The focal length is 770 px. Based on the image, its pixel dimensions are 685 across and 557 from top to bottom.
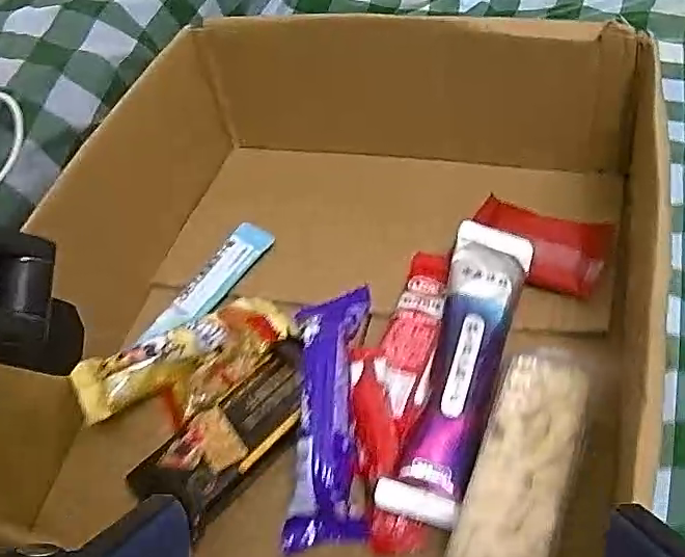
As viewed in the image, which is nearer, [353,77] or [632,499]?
[632,499]

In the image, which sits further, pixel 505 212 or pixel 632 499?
pixel 505 212

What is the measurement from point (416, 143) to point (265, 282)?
0.135 metres

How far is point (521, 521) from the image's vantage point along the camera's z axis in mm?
282

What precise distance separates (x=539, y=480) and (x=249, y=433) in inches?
5.23

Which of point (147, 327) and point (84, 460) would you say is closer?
point (84, 460)

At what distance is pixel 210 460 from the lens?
0.341 m

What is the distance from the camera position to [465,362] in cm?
34.9

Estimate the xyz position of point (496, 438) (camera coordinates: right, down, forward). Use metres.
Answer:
(0.064, 0.066, 0.313)

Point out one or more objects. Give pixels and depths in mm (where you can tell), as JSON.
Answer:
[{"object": "light blue stick packet", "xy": [207, 284], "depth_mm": 432}, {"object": "open cardboard box", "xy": [645, 257]}]

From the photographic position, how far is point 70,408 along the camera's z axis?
0.381 meters

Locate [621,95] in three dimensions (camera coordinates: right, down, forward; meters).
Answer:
(0.156, -0.106, 0.412)

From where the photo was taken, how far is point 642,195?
337 millimetres

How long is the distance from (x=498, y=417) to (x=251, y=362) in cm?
12.6

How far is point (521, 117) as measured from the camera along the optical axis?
0.449 m

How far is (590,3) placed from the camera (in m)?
0.617

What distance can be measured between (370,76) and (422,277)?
137mm

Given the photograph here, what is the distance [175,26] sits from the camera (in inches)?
21.72
